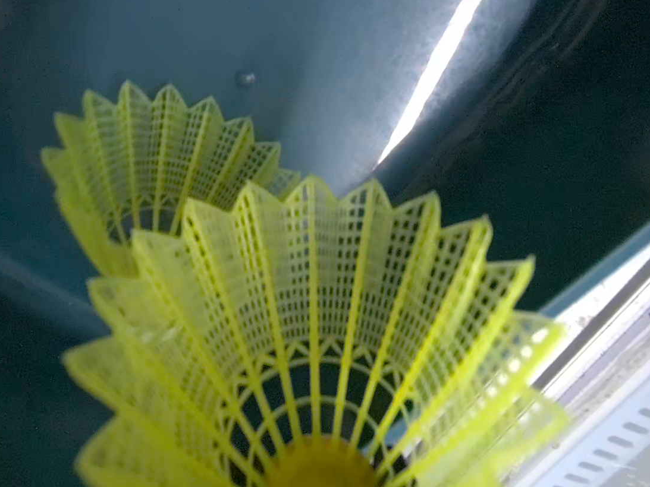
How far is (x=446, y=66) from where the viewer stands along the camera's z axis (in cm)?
12.8

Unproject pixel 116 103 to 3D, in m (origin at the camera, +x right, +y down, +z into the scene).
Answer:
(-0.065, -0.041, 0.120)

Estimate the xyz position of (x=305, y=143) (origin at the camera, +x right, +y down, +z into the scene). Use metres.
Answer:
(-0.007, -0.032, 0.134)

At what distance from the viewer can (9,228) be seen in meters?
0.133

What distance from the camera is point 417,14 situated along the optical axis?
120 mm

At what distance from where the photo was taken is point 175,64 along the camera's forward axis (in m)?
0.117

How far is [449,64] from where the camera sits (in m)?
0.128

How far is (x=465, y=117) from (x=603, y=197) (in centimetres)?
4.8

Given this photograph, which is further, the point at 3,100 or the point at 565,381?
the point at 565,381

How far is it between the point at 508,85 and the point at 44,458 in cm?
18.1

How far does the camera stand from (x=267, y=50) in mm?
119

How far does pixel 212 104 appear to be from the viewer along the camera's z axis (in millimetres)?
123

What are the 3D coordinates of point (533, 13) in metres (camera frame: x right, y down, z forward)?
(0.063, -0.066, 0.124)

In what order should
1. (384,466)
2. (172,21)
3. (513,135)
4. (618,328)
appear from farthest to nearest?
(618,328) → (513,135) → (172,21) → (384,466)

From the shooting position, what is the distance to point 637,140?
0.108m

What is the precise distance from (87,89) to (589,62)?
15.3 centimetres

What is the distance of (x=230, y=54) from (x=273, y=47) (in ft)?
0.043

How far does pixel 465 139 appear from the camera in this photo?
0.457ft

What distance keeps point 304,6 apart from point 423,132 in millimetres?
54

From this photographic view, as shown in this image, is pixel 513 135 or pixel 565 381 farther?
pixel 565 381

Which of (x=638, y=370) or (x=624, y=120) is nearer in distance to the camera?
(x=624, y=120)

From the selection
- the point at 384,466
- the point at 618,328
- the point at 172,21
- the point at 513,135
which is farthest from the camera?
the point at 618,328

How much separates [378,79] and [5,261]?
0.465 ft
